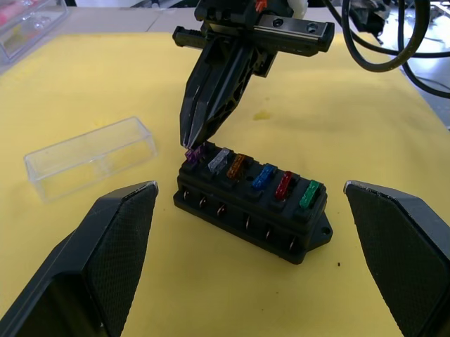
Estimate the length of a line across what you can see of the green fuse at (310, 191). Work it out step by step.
Physical size ~ 1.8 cm
Endpoints: (302, 208), (316, 181)
Apparent size = sqrt((316 - 302)**2 + (208 - 181)**2) = 30 px
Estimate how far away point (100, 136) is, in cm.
23.8
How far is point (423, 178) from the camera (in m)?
0.202
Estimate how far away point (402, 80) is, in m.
0.317
